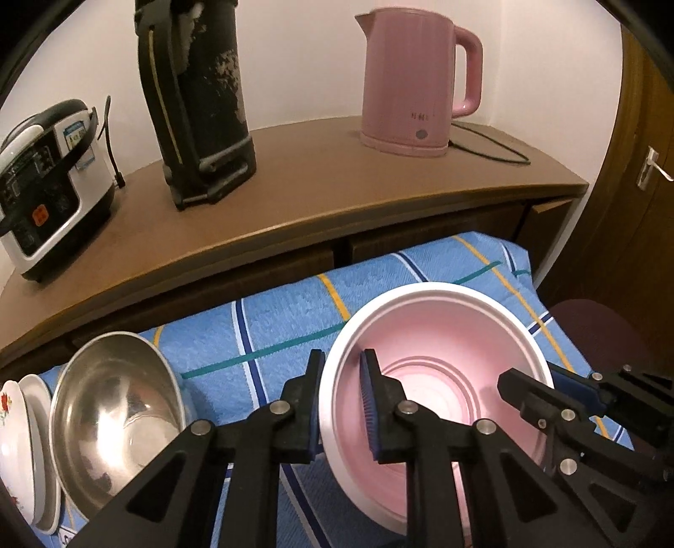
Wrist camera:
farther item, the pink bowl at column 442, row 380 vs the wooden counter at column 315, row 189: the wooden counter
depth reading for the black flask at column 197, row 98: 0.159 m
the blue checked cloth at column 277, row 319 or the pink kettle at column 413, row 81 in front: the blue checked cloth
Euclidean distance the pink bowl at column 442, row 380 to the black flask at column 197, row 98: 0.297 m
